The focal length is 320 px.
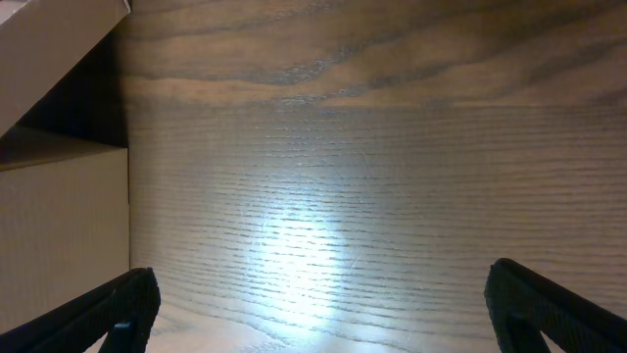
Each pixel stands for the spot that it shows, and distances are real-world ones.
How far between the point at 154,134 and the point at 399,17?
184mm

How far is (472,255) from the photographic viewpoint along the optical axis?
0.191 m

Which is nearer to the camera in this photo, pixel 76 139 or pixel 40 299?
pixel 40 299

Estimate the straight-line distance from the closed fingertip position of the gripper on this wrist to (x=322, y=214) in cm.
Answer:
11.8

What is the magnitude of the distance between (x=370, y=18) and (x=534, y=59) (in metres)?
0.087

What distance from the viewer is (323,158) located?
20.3 centimetres

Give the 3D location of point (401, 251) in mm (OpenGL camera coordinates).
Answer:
(58, -49, -203)

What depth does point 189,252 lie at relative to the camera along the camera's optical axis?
0.250 m

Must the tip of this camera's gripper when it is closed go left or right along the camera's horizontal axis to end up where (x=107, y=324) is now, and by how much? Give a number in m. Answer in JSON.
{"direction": "left", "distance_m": 0.041}

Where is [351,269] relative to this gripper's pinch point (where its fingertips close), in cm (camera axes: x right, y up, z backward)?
(2.8, -2.9, -12.0)

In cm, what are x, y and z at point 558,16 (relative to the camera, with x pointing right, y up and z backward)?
(12.2, 7.8, -15.4)

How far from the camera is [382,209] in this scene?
0.200m

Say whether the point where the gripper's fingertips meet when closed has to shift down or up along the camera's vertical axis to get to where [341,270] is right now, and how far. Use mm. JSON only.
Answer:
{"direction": "down", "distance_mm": 30}

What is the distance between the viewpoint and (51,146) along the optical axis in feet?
0.726

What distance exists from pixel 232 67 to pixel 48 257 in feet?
0.551

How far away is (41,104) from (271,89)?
0.203 metres

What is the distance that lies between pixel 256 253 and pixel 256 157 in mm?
71

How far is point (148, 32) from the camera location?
216 millimetres

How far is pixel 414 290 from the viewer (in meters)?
0.206

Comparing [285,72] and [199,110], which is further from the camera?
[199,110]

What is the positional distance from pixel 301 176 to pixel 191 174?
84 millimetres

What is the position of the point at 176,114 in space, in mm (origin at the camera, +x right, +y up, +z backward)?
(-95, 43, -225)

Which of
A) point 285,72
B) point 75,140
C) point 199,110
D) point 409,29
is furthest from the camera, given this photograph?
point 75,140

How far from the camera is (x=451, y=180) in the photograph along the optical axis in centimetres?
18.5

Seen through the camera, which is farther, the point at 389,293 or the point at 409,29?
the point at 389,293

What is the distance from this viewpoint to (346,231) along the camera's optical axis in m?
0.210

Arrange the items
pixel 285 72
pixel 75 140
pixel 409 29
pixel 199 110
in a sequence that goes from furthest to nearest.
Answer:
pixel 75 140
pixel 199 110
pixel 285 72
pixel 409 29
